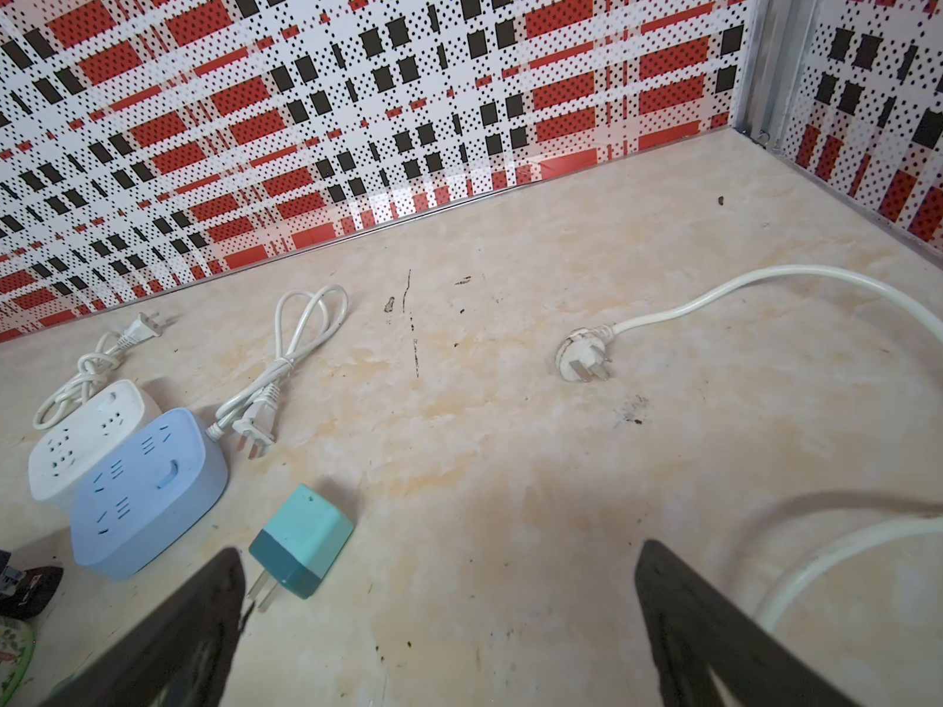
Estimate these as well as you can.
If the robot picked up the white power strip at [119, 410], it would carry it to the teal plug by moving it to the right in the frame.
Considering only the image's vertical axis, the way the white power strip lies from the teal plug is up.
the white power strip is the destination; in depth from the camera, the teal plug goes farther
